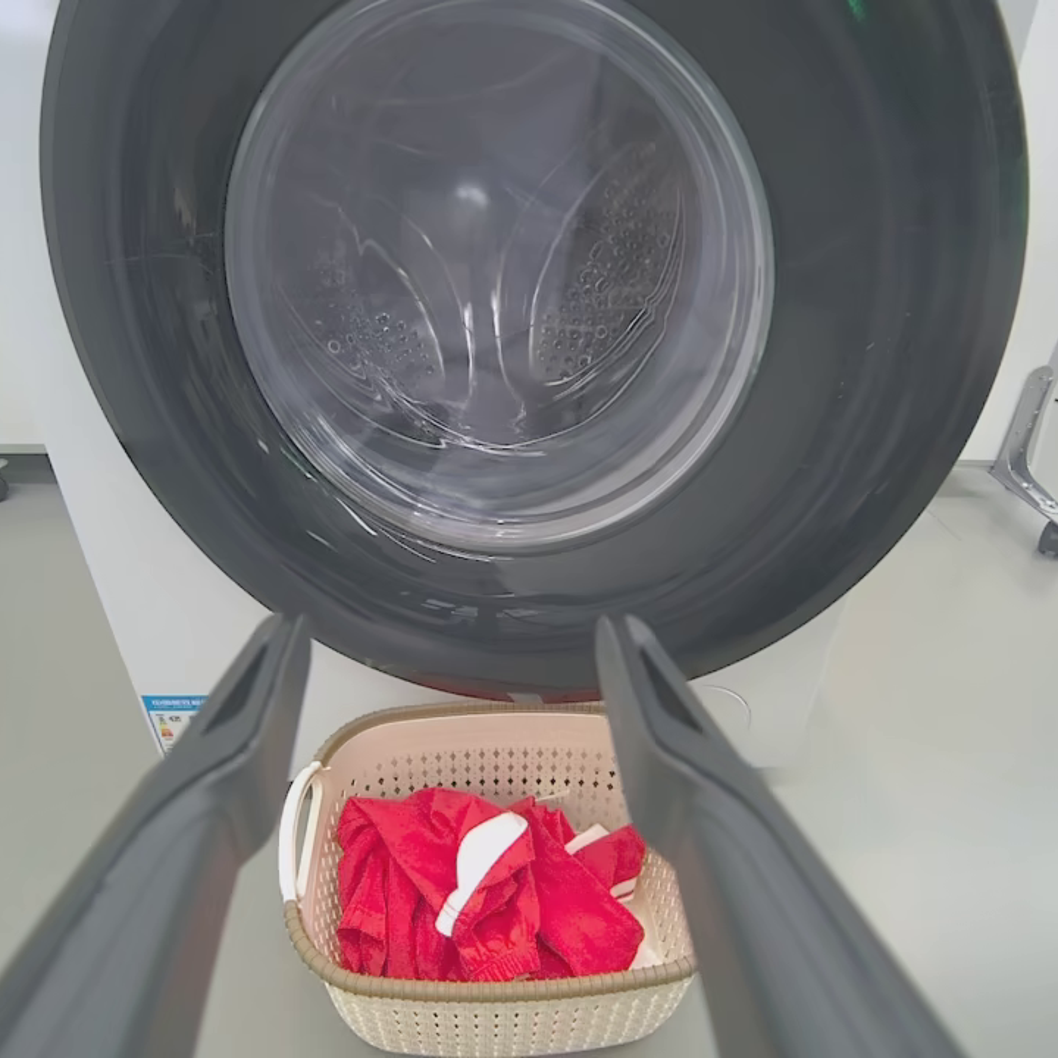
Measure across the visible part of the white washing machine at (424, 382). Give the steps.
Real size ≈ 51.4 cm
Edge pixels: (27, 382), (991, 382)
Size in pixels = 991 - 27 = 964 px
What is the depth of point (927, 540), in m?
1.038
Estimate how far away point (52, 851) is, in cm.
60.8
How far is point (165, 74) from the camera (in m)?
0.338
